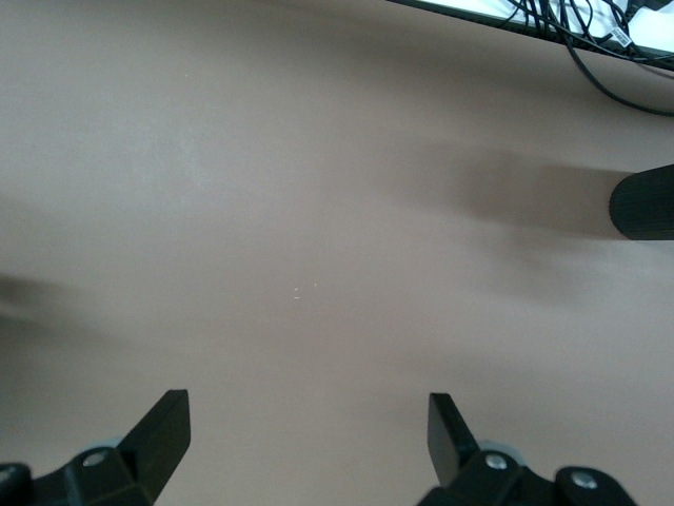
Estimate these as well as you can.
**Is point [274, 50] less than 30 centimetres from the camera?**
no

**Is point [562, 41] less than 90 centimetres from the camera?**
yes

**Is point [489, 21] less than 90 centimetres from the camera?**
yes

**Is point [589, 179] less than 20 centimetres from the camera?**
no

